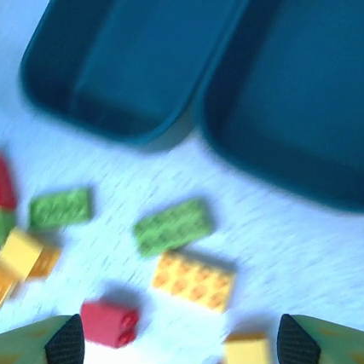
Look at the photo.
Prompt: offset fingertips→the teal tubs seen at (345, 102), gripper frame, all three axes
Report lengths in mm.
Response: 139 mm to the right / 29 mm up / 219 mm forward

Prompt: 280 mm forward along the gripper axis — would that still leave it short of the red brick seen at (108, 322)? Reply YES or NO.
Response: NO

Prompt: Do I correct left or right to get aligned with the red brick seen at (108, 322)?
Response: Left

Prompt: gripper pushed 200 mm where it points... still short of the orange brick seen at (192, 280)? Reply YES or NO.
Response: NO

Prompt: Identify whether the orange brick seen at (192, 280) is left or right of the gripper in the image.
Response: Right

